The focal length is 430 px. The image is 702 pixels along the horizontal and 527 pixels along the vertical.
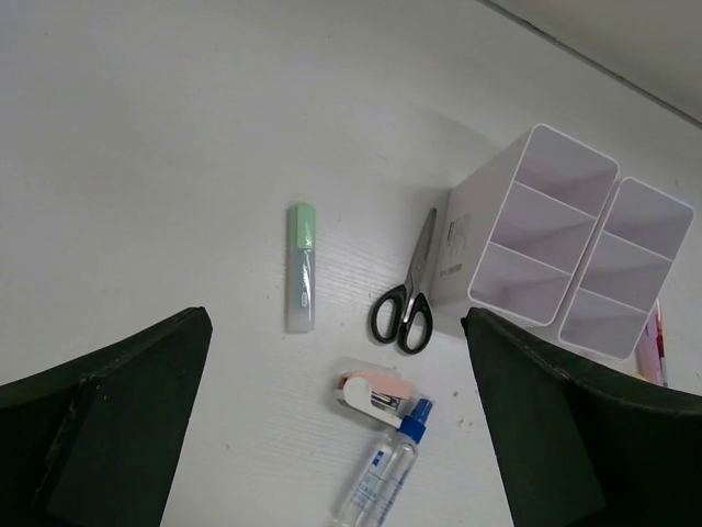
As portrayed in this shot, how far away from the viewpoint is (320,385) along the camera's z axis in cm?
38.4

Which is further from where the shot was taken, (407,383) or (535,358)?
(407,383)

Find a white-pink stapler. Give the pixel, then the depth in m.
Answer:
(375, 397), 0.378 m

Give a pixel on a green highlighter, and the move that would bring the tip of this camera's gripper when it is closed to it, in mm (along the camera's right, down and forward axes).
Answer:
(302,267), offset (-41, -18, 239)

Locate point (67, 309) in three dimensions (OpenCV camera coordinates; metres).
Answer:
(-0.223, 0.031, 0.331)

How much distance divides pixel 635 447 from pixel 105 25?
48.7 centimetres

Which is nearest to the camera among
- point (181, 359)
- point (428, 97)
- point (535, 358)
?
point (535, 358)

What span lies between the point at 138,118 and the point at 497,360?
38.3 cm

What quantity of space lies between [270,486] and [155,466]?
0.277 meters

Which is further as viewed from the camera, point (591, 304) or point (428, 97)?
point (428, 97)

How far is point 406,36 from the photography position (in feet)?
1.640

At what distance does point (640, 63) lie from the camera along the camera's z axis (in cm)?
60.8

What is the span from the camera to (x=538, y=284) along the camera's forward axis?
417 millimetres

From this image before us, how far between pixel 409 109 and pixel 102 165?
0.313 m

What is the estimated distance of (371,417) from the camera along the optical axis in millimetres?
377

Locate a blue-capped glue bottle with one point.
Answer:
(383, 471)

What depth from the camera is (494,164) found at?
39.2 cm

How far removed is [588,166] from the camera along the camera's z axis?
0.387m

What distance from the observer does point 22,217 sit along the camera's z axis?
33.4cm

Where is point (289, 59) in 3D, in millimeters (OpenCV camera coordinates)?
(-67, -217, 441)
